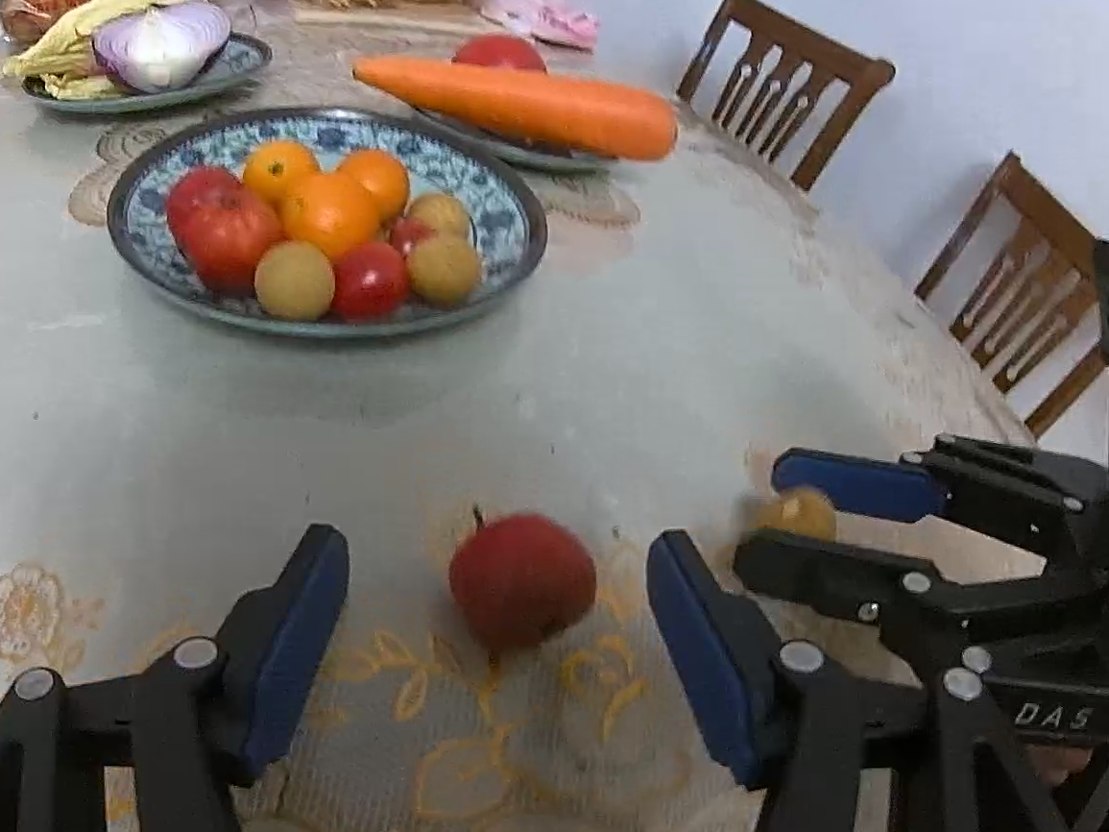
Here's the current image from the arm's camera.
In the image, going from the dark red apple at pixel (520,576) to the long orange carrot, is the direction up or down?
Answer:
Up.
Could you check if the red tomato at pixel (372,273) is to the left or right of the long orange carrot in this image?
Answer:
Left.
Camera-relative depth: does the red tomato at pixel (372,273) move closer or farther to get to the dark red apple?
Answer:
Closer.
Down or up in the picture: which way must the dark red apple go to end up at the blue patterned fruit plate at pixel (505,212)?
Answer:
Up.
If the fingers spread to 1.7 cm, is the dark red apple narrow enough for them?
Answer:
No.
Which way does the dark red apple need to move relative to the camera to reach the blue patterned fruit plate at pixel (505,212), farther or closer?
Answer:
Farther.
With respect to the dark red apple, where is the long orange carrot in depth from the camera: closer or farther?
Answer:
Farther.
